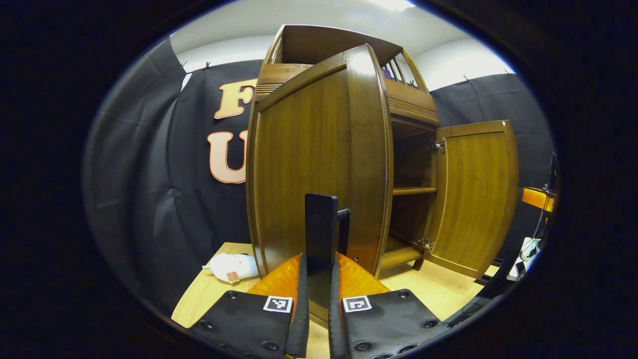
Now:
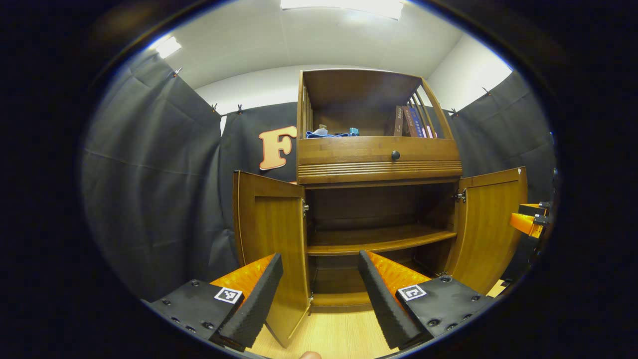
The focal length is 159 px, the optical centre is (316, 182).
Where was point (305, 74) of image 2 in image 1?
[286, 27]
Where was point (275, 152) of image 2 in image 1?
[234, 102]
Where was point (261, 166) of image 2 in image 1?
[216, 115]
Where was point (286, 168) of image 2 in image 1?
[243, 116]
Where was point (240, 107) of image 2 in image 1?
[208, 64]
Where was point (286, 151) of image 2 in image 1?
[246, 100]
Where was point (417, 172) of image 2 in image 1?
[393, 108]
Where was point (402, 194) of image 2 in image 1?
hidden
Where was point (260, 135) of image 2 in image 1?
[221, 87]
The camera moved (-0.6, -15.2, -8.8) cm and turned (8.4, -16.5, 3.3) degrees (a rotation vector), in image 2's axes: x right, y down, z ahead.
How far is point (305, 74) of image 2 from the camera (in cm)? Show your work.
Same point in image 1: (286, 27)
Lens distortion: too large to triangulate
Depth: about 54.7 cm
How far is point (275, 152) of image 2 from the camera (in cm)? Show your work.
Same point in image 1: (234, 102)
Lens distortion: too large to triangulate
Depth: about 95.4 cm
